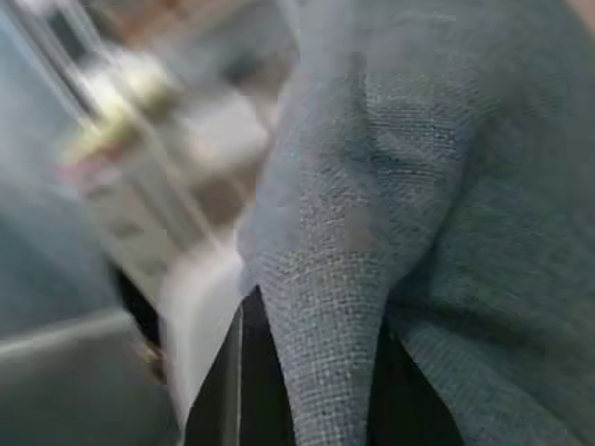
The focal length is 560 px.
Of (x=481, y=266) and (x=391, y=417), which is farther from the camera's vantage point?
(x=481, y=266)

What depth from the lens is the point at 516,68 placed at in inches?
4.93

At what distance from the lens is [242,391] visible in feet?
0.228

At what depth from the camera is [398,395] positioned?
0.071 meters

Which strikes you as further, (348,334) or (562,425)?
(562,425)

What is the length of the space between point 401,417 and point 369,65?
0.237 feet

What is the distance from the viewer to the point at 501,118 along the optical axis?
11.5 centimetres

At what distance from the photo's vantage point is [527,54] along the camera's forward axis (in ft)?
0.431

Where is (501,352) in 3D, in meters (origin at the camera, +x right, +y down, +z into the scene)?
(0.036, 0.023, 0.103)

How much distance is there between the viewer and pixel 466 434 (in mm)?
89

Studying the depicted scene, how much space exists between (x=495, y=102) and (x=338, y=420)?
7.7cm

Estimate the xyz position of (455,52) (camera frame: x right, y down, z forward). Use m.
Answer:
(0.033, -0.036, 0.119)

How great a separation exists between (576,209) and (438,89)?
0.040 metres

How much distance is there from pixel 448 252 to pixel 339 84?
39 millimetres

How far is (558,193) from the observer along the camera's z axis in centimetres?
12.0

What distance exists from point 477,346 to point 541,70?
0.068 meters

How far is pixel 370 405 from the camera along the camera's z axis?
0.069 m

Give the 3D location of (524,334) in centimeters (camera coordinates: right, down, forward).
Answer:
(4.1, 2.0, 10.5)

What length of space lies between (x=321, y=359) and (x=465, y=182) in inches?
2.05

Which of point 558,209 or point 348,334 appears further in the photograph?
point 558,209

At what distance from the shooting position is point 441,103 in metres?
0.108
